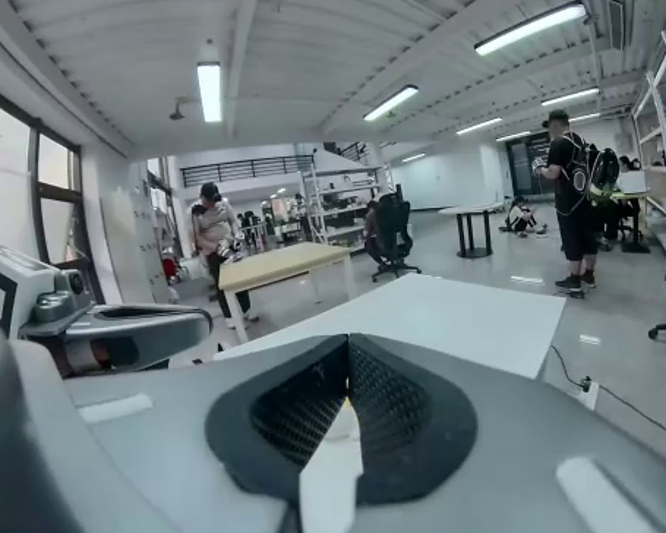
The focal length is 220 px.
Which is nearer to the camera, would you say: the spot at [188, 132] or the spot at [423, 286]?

The spot at [423, 286]

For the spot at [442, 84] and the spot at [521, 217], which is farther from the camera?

The spot at [521, 217]

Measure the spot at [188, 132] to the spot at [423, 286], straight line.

13.1 feet

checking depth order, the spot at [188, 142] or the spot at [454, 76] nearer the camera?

The spot at [454, 76]

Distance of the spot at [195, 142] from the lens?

10.1 feet

